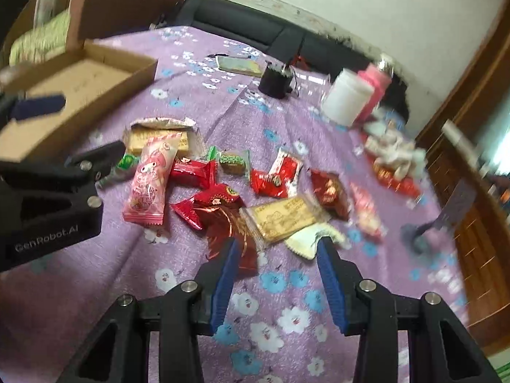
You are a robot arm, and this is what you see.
Turning the image 90 degrees counterclockwise, in which half would the box @ (106, 67) land, bottom or top?
Answer:
Bottom.
Does the right side of the frame lie nearer to the box @ (106, 67) than the left side does?
Answer:
No.
